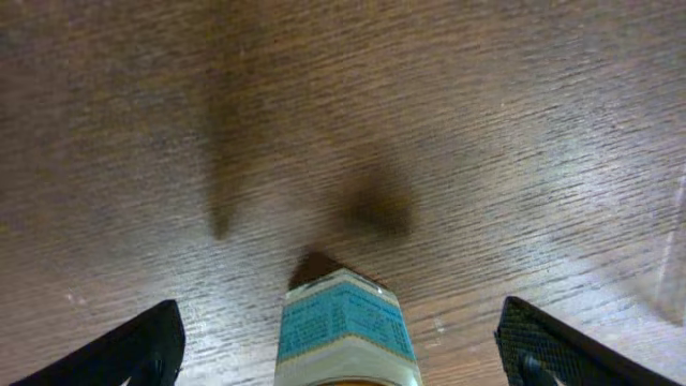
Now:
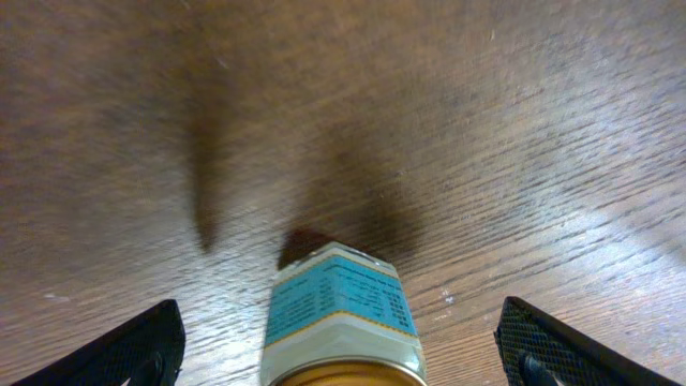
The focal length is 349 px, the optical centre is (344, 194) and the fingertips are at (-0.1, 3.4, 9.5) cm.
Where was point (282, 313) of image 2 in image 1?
[295, 332]
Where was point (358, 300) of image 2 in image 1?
[367, 326]
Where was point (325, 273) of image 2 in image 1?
[336, 298]
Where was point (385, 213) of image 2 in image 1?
[392, 247]
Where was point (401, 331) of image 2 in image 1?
[403, 357]
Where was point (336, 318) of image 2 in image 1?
[347, 341]
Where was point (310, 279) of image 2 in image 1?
[321, 302]
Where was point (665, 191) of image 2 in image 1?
[638, 248]
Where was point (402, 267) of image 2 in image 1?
[402, 296]
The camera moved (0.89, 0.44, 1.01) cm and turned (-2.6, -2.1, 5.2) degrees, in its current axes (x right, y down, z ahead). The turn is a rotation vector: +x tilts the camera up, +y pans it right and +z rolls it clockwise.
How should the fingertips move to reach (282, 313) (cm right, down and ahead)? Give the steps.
Same point in image 1: (295, 332)
Lens distortion: small
With the camera's turn undone = (295, 332) rotated by (2.6, 2.1, -5.2) degrees = (320, 317)
Shift in x = 320 − 282 = 38 px
Pixels from centre = 320 − 344 = -24 px
Depth = (focal length × move right − pixels from centre × move ahead) / shift = (349 × 0.89 − (-24) × 1.01) / 38 = (310.61 − (-24.24)) / 38 = 334.85 / 38 = 8.8 cm
Right of the camera = (x − centre x) × depth / focal length = (282 − 344) × 8.8 / 349 = -1.6 cm
Down from the camera = (y − centre y) × depth / focal length = (313 − 194) × 8.8 / 349 = 3.0 cm
From the fingertips = (right, down, depth) − fingertips = (-1.6, 3.0, 8.8) − (-0.1, 3.4, 9.5) = (-1.5, -0.4, -0.7) cm
Is that point where the fingertips would close? yes
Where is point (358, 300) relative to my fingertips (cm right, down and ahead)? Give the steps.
Same point in image 1: (367, 326)
Lens distortion: small
With the camera's turn undone = (367, 326) rotated by (2.6, 2.1, -5.2) degrees = (390, 306)
Shift in x = 390 − 358 = 32 px
Pixels from centre = 390 − 344 = 46 px
Depth = (focal length × move right − pixels from centre × move ahead) / shift = (349 × 0.89 − 46 × 1.01) / 32 = (310.61 − 46.46) / 32 = 264.15 / 32 = 8.3 cm
Right of the camera = (x − centre x) × depth / focal length = (358 − 344) × 8.3 / 349 = 0.3 cm
Down from the camera = (y − centre y) × depth / focal length = (300 − 194) × 8.3 / 349 = 2.5 cm
From the fingertips = (right, down, depth) − fingertips = (0.3, 2.5, 8.3) − (-0.1, 3.4, 9.5) = (0.4, -0.9, -1.2) cm
Is that point where the fingertips would close? maybe
